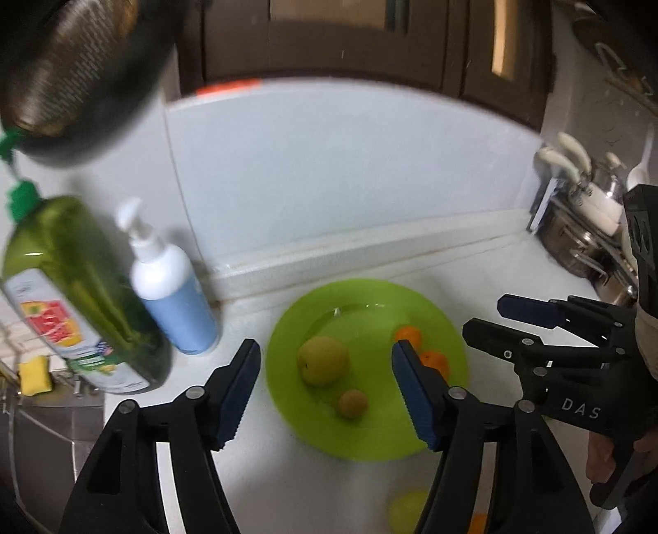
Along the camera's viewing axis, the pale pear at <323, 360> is 21.9 cm out.
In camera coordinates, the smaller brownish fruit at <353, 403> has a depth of 20.6 cm.
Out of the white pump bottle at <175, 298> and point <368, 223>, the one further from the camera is point <368, 223>.
